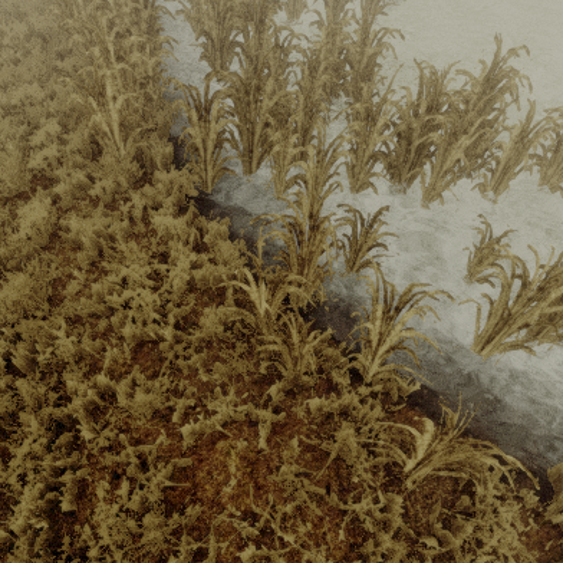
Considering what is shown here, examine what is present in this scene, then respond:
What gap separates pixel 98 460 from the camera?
4678 mm

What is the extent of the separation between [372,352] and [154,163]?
425 cm

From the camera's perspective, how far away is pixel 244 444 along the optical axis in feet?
15.4

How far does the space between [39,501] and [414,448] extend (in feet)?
11.0

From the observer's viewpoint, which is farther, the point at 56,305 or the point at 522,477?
the point at 56,305

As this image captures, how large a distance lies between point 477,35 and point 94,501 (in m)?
10.8

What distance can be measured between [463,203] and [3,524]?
6.79 meters

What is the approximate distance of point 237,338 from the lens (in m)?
5.38

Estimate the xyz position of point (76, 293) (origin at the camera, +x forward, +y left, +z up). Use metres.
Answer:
(5.68, 2.62, -0.14)

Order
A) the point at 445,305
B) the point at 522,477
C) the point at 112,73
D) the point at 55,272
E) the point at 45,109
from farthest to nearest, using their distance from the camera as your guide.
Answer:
1. the point at 45,109
2. the point at 112,73
3. the point at 445,305
4. the point at 55,272
5. the point at 522,477

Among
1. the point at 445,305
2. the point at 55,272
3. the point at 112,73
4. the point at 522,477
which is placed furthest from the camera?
the point at 112,73

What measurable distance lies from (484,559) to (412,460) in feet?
2.68

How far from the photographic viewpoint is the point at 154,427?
4.84 meters

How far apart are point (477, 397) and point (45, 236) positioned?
5611mm

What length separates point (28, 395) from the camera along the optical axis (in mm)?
4821

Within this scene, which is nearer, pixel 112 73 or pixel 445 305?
pixel 445 305

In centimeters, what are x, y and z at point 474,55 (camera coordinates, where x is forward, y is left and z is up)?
(930, -388, 463)

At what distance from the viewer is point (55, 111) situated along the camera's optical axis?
7248 mm

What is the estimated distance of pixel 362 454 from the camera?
419 centimetres

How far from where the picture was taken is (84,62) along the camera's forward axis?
7.60m

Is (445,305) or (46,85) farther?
(46,85)

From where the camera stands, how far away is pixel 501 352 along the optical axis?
5133 millimetres

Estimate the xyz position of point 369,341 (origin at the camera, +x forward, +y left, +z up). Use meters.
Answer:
(4.51, -0.82, -0.54)
